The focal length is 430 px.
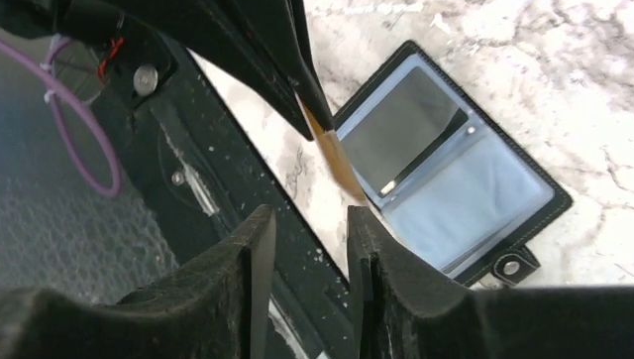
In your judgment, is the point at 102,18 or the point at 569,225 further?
the point at 102,18

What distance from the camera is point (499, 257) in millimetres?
281

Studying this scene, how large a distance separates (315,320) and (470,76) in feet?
0.721

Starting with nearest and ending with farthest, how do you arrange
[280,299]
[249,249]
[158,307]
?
1. [158,307]
2. [249,249]
3. [280,299]

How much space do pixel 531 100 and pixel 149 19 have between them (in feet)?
0.810

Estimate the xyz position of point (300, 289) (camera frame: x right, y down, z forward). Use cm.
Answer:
(-1.3, 8.8, 35.2)

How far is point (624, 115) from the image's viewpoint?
25.6 centimetres

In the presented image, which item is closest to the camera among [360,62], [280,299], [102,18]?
[360,62]

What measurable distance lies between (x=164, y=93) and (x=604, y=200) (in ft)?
1.217

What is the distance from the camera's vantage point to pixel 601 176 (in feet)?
0.860

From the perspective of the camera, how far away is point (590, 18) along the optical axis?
26.2cm

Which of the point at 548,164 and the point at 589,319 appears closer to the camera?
the point at 589,319

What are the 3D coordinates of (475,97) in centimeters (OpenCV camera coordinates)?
(11.0, -5.7, 29.4)

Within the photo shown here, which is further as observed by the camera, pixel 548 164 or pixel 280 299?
pixel 280 299

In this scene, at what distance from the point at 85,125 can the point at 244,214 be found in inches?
8.45

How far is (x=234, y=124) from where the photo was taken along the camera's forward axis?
1.247ft

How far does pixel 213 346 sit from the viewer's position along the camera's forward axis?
0.262 feet

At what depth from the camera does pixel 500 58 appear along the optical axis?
28.6 centimetres

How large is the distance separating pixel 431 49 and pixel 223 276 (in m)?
0.267

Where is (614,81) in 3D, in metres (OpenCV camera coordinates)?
(0.187, -0.061, 0.258)

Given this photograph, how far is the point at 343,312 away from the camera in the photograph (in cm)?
33.7

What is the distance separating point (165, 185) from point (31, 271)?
0.220 m

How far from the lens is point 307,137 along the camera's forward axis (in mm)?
178
